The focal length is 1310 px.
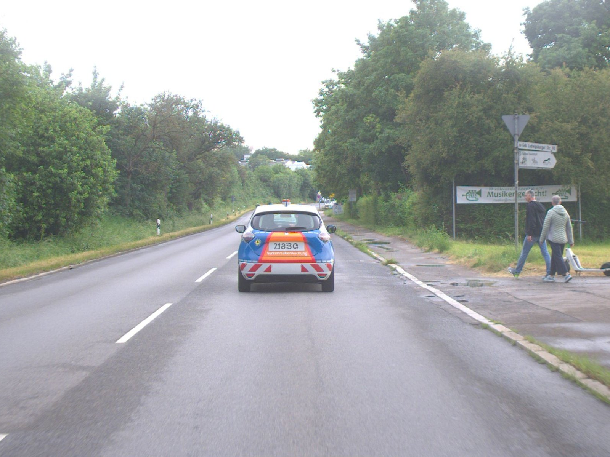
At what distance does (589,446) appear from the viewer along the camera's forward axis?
830cm

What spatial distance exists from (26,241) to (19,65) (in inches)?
248

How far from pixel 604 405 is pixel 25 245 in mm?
33422

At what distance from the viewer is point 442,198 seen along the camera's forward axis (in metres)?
54.7

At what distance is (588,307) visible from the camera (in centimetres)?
1824

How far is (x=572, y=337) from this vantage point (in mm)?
14572

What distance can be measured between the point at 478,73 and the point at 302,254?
1216 inches

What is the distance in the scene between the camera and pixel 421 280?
1042 inches

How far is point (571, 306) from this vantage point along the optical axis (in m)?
18.5

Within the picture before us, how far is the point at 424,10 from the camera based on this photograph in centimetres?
7898

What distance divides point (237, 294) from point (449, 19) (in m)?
57.9

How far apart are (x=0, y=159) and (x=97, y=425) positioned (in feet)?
115

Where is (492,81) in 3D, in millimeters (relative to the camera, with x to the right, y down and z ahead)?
(7368, -5737, 51173)

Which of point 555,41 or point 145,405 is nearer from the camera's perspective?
point 145,405

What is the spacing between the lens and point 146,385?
430 inches

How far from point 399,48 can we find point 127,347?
6655cm

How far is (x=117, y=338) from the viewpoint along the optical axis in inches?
582

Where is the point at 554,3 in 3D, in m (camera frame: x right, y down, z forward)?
(13.27, -11.87, 69.27)

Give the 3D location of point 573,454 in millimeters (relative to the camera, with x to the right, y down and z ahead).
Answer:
(1661, 1390, 8093)

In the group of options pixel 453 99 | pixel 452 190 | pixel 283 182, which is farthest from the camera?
pixel 452 190

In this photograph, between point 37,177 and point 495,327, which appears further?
point 37,177

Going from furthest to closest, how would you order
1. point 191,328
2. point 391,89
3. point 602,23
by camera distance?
point 391,89 → point 602,23 → point 191,328

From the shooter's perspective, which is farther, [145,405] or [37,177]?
[37,177]
